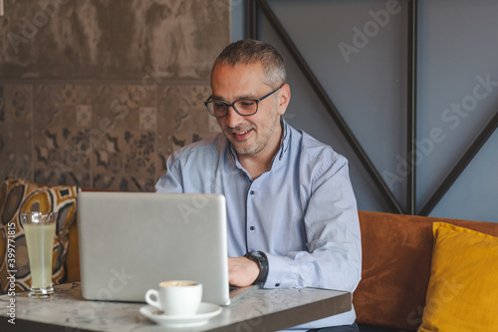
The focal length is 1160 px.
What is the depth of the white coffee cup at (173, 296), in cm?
222.2
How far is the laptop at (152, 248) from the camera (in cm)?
239.0
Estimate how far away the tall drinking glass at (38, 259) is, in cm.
257.6
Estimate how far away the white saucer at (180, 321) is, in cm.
222.2
